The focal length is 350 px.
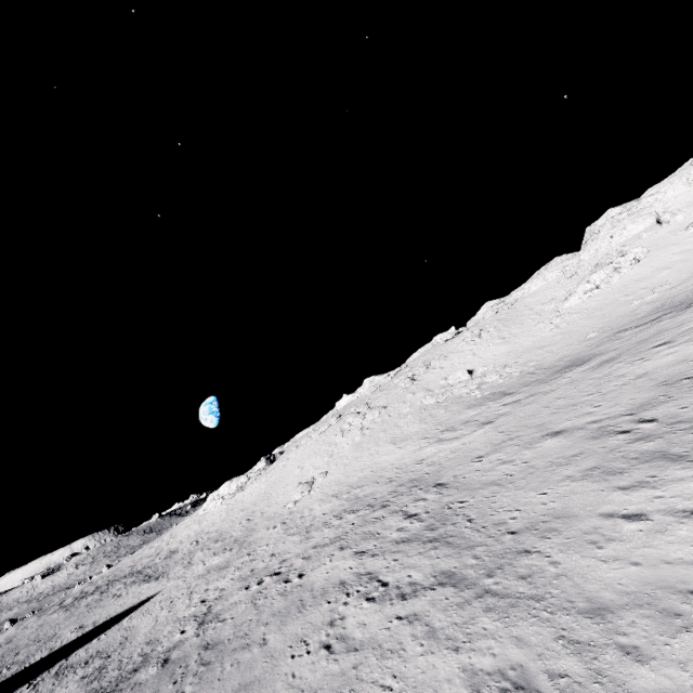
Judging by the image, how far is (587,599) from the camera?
8.44m

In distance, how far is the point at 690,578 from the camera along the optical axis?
25.3ft

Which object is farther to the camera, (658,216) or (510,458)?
(658,216)

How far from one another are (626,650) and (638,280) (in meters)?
45.3

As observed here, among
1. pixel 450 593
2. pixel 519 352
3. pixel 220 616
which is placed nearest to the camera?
pixel 450 593

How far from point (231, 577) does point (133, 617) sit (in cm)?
939

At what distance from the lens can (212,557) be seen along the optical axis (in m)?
32.2

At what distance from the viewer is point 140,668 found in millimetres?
17125

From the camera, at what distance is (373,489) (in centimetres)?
2589

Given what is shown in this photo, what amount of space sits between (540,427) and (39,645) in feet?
140

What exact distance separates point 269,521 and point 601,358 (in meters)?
31.8

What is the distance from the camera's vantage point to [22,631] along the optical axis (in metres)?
35.9

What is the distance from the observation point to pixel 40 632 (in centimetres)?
3184

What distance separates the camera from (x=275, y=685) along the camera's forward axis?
10641mm

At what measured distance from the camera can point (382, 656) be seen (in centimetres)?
976

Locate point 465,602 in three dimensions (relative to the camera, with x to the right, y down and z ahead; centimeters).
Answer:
(349, 755, 1021)

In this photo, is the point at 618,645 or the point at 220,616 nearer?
the point at 618,645

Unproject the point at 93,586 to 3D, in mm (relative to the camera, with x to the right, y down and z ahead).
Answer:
(-33087, 31386, 45344)

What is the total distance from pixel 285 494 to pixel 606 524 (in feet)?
110

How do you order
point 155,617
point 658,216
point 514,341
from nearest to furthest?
point 155,617 → point 514,341 → point 658,216

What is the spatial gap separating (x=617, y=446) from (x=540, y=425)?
6.03 metres

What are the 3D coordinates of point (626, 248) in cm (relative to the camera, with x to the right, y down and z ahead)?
(3951, -1383, 4891)

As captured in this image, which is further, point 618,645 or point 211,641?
point 211,641
